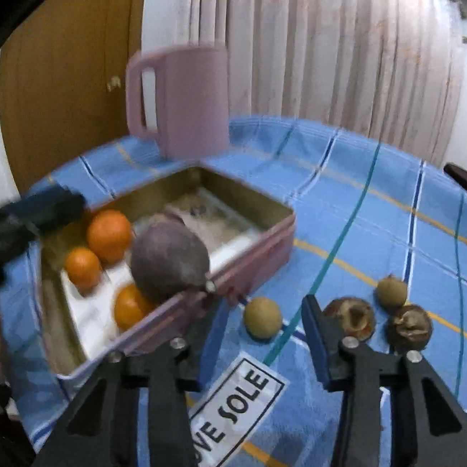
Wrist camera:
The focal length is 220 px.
To swap the places of the small greenish-brown fruit seen at <262, 318> and the large purple fruit seen at <169, 255>, which way in the image must the small greenish-brown fruit seen at <262, 318> move, right or left?
left
If the small greenish-brown fruit seen at <262, 318> were turned to face the large purple fruit seen at <169, 255>, would it be facing to the left or right in the photo?
left
